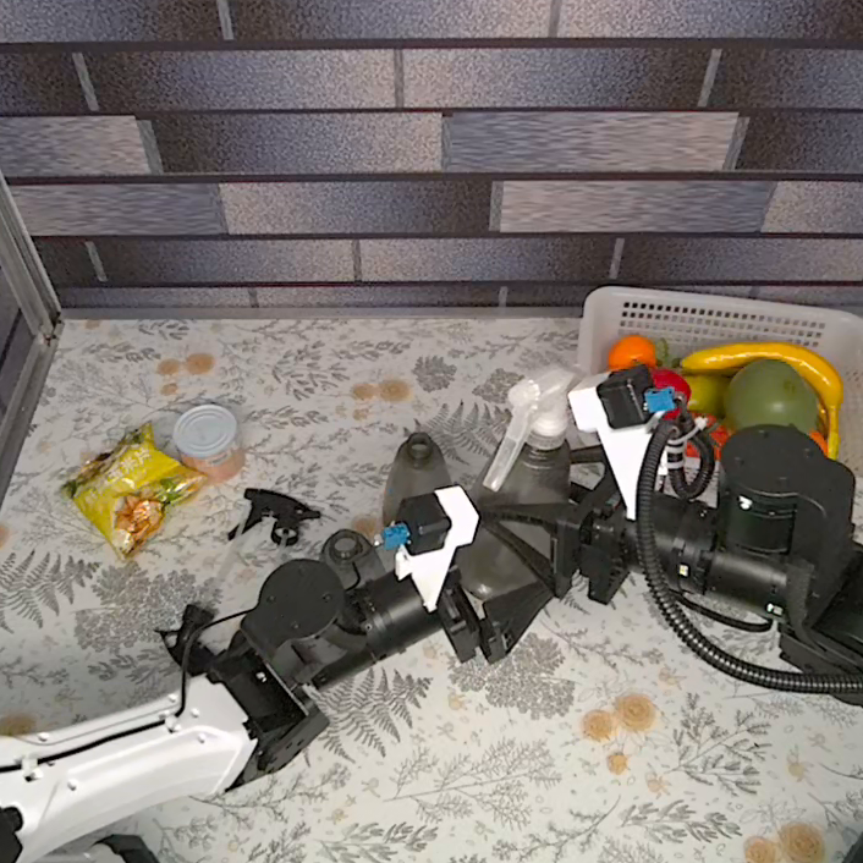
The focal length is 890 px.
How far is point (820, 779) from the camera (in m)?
0.85
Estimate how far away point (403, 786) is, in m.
0.84
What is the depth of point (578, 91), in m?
1.03
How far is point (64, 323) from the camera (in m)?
1.24
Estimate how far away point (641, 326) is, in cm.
113.6
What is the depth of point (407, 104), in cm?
103.9
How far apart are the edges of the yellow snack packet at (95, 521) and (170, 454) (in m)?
0.11
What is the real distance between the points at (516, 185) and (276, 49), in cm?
33.8
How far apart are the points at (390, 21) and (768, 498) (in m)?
0.70
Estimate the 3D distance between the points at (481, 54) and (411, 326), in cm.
37.8
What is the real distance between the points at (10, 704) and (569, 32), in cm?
91.7
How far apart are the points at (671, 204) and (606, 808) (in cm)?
72.7
